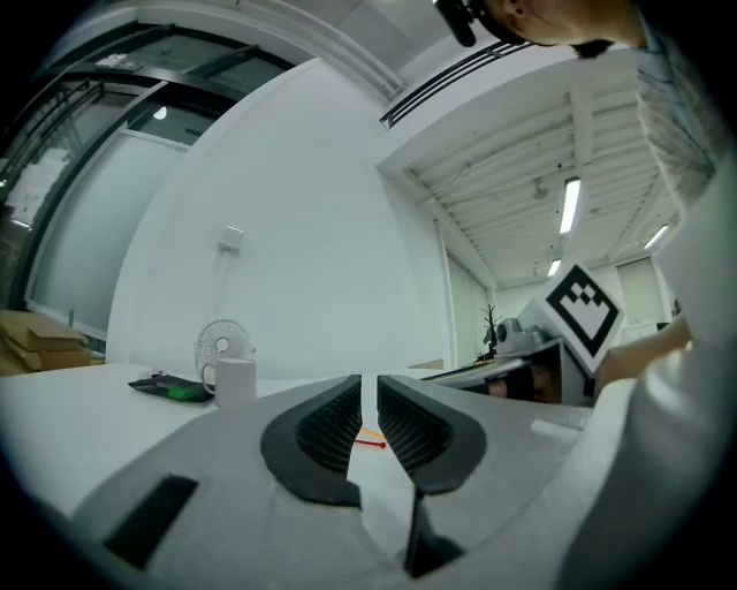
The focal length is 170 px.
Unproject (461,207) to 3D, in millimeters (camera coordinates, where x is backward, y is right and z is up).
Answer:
(-2283, 1371, 1238)

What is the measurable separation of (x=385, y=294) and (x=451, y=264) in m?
2.163

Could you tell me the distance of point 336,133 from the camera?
3.835ft

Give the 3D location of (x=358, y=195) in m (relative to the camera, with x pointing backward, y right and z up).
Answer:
(-1.172, -0.078, 0.695)

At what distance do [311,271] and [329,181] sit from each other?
646 mm

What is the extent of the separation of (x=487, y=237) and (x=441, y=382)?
3668 millimetres

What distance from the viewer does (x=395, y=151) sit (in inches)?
51.36

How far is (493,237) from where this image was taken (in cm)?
283.1

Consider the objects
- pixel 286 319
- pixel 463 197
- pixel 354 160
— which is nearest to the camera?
pixel 286 319

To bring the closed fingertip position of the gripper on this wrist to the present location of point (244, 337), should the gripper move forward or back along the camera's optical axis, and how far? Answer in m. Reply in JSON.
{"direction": "forward", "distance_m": 0.300}

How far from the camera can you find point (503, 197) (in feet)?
6.434

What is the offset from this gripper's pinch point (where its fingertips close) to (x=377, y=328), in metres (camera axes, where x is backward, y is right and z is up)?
(-0.910, 0.038, -0.176)

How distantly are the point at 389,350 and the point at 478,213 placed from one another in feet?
8.470

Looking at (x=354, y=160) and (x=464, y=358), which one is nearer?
(x=354, y=160)

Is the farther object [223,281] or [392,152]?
[392,152]

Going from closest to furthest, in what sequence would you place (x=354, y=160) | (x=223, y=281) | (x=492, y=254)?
1. (x=223, y=281)
2. (x=354, y=160)
3. (x=492, y=254)

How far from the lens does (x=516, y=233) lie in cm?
259.5

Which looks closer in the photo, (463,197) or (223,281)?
(223,281)

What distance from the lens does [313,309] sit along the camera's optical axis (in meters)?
0.765

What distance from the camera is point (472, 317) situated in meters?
3.096

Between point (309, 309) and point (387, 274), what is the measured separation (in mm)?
630

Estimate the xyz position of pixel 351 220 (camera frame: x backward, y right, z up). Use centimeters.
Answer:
(-106.7, -11.3, 45.0)

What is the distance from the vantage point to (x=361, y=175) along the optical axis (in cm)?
125.1

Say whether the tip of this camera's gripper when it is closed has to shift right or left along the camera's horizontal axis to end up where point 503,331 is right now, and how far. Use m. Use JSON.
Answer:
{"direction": "right", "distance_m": 0.129}

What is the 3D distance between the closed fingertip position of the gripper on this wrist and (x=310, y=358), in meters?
0.685

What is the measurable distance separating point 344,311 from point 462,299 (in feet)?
8.475

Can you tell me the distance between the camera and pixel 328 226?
0.926 m
